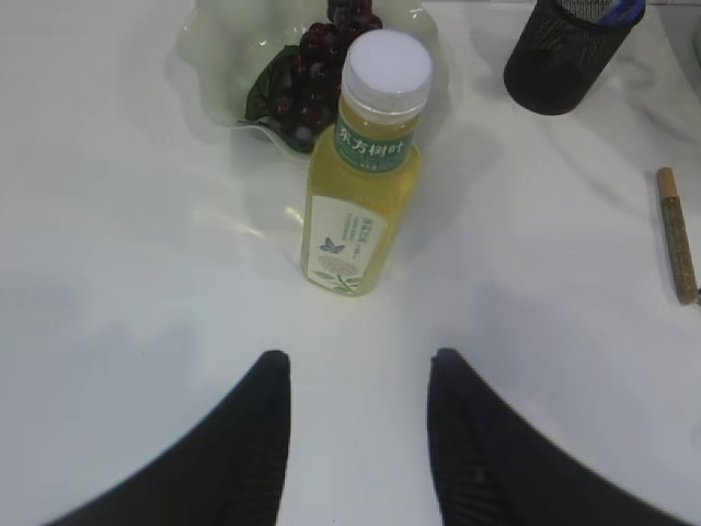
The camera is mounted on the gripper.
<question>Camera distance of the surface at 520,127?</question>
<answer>Relative to the camera, the surface at 520,127 sits at a depth of 50.5 cm.</answer>
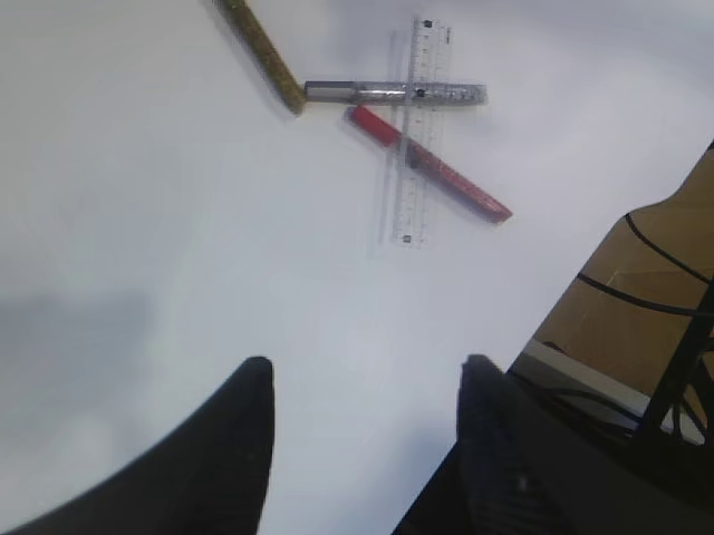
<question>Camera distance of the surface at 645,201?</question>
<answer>Relative to the camera, the surface at 645,201 sits at a depth of 41.7 cm.</answer>
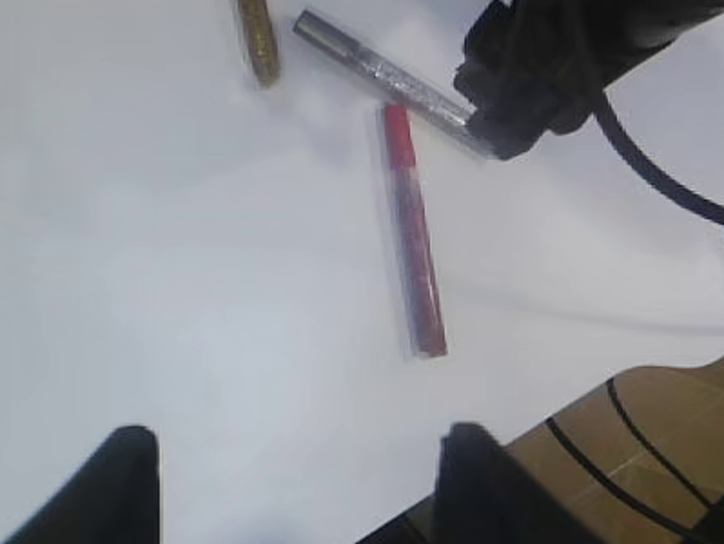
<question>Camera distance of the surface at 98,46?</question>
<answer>Relative to the camera, the surface at 98,46 sits at a depth of 41.2 cm.</answer>
